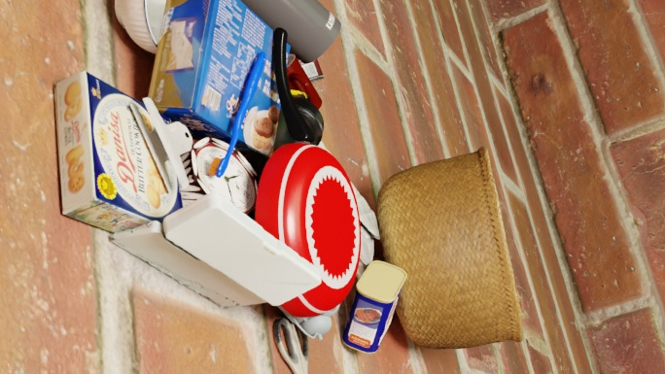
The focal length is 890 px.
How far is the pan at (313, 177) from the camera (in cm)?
107.9
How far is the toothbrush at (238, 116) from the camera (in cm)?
102.4
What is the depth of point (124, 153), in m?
0.884
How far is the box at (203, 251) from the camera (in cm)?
91.5
